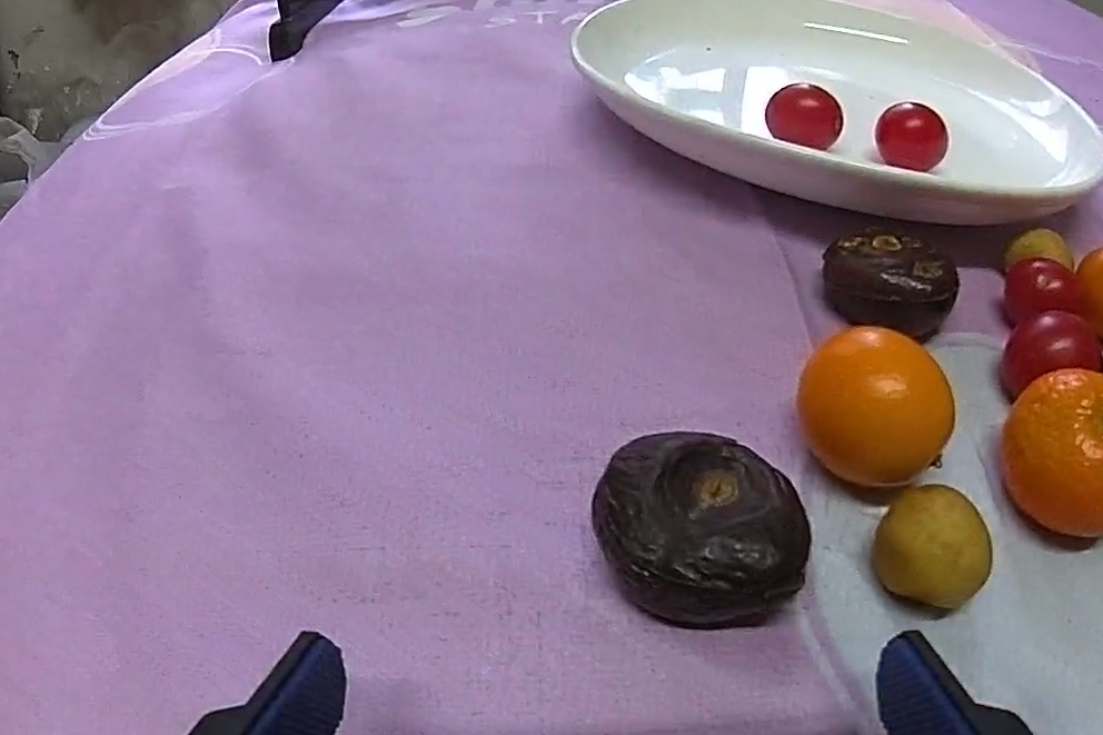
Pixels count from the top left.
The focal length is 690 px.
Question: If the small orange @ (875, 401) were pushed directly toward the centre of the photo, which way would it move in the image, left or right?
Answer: Left.

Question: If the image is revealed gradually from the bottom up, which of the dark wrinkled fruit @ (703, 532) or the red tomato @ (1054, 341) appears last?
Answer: The red tomato.

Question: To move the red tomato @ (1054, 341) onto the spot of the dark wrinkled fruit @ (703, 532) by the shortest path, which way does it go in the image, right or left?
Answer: Left.

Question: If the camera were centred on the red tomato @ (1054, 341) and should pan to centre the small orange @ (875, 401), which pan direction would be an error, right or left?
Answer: Right.

